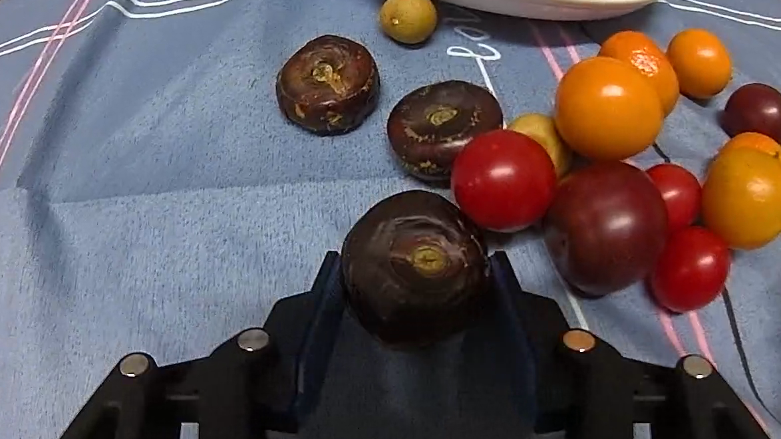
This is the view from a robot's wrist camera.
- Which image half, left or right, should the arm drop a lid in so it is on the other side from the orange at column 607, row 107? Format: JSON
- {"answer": "left"}
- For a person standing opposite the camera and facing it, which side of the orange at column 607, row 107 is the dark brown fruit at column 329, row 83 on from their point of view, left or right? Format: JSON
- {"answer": "right"}
